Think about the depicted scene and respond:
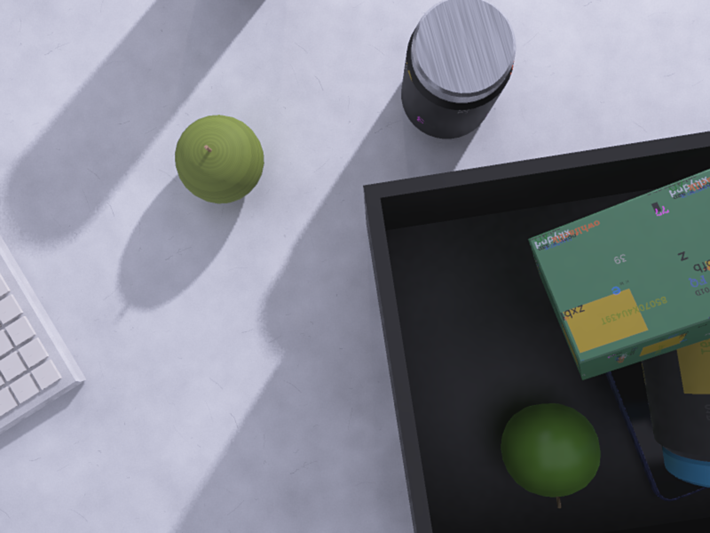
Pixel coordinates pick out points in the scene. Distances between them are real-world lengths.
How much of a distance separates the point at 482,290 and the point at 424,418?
106mm

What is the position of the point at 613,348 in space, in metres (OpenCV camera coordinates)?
(0.115, 0.037, 0.289)

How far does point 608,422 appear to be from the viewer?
18.97 inches

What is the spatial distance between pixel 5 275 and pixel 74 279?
48 millimetres

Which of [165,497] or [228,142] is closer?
[228,142]

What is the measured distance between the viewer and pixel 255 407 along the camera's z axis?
0.492 meters

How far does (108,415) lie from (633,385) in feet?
1.287

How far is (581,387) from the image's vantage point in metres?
0.484

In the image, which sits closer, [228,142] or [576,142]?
[228,142]

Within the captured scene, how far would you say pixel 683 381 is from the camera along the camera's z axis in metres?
0.362

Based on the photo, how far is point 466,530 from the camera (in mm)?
481

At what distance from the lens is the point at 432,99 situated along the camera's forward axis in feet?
1.367

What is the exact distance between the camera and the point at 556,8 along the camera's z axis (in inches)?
19.73

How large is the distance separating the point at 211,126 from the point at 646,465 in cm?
39.4

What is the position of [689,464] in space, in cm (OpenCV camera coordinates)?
(19.0, 11.3, 37.0)

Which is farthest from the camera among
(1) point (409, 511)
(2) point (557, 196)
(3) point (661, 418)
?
(1) point (409, 511)

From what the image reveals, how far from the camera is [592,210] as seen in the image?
1.607 feet

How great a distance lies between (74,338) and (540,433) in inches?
13.74

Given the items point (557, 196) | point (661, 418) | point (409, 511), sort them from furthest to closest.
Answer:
point (409, 511) > point (557, 196) > point (661, 418)

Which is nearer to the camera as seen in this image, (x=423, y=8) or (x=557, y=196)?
(x=557, y=196)

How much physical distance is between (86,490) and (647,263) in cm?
42.6

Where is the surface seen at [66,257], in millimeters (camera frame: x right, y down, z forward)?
(-223, -7, 502)

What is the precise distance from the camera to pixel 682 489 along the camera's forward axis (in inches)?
18.51
